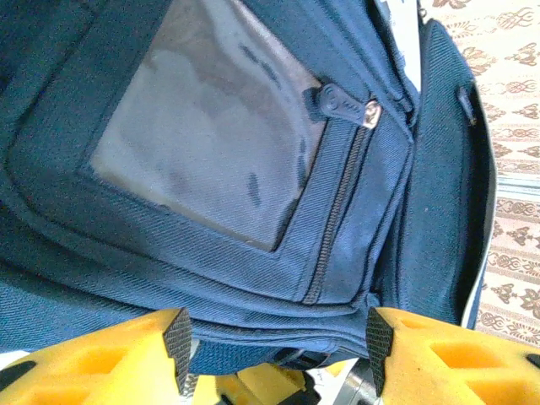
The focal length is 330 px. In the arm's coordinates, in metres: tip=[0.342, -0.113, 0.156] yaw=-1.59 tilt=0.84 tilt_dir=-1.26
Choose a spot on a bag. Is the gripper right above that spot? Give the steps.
Bag: at (253, 236)
Going straight down, the gripper lands at: (203, 284)
Offset right in the image ≈ 0.026 m
Offset up in the image ≈ 0.011 m
Image right, in the arm's axes = (cos(yaw), sin(yaw)) = (cos(-1.59), sin(-1.59)) = (-0.019, -1.000)
Image up, in the arm's axes = (-sin(yaw), cos(yaw)) = (1.000, -0.019)
Move = offset right * image right + offset up * image up = 0.026 * (-0.019, -1.000) + 0.011 * (1.000, -0.019) = (0.011, -0.026) m
Target = tip + move = (0.342, -0.113) + (0.011, -0.026) = (0.353, -0.139) m
Length of the move = sqrt(0.011^2 + (-0.026)^2) = 0.028 m
Lined up (within 0.02 m)? 0.028 >= 0.02, so no
